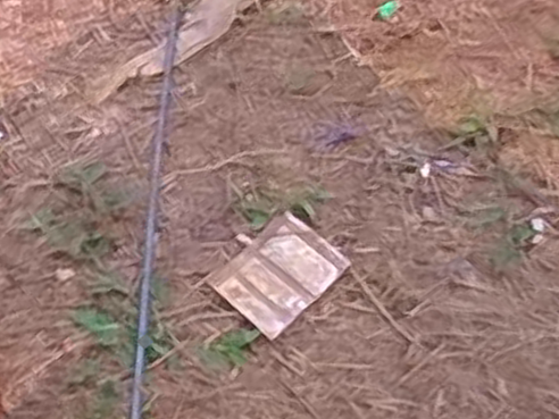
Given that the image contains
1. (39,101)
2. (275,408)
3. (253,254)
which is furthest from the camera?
(39,101)

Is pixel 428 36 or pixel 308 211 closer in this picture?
pixel 308 211

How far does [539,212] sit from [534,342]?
0.339ft

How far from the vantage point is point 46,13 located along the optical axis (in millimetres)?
770

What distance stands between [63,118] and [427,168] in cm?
28.7

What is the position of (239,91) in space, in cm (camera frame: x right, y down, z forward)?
(-3.3, -9.5, 71.2)

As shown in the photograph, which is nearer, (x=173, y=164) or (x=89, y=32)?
(x=173, y=164)

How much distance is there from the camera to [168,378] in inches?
22.55

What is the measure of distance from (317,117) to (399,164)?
7.4cm

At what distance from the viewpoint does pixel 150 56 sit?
73.2 cm

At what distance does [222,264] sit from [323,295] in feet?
0.244

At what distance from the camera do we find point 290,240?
2.068 ft

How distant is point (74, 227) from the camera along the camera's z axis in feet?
2.028

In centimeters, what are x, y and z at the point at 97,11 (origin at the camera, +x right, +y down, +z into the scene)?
(-16.0, -17.4, 76.7)

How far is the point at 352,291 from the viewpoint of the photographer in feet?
2.019

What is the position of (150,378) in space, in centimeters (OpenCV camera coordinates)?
(-8.3, 10.9, 57.1)

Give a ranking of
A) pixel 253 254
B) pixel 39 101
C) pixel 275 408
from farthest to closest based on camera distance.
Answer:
pixel 39 101 > pixel 253 254 > pixel 275 408

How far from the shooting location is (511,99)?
71.5cm

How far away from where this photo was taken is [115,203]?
636 millimetres

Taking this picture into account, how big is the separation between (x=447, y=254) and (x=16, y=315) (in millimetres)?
304

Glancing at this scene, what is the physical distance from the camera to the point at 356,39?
29.66 inches

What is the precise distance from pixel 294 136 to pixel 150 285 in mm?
166

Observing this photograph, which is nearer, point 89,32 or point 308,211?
point 308,211
